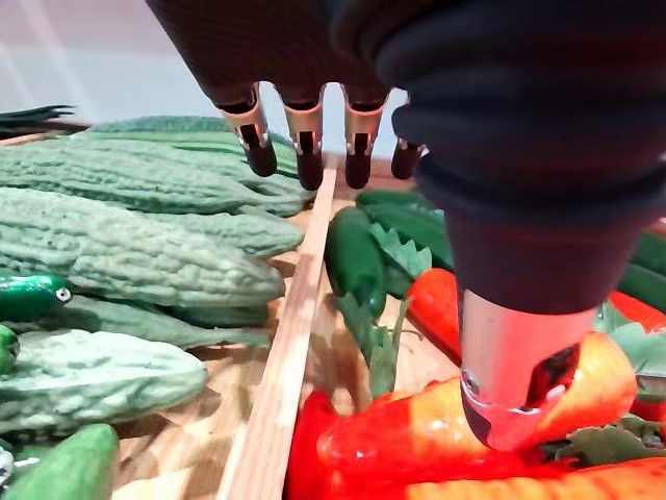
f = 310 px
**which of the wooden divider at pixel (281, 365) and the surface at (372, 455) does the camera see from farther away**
the wooden divider at pixel (281, 365)

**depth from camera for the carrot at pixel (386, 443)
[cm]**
roughly 12.1 cm

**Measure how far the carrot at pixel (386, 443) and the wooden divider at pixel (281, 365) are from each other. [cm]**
roughly 5.3 cm

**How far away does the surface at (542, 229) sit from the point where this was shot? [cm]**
roughly 5.2 cm

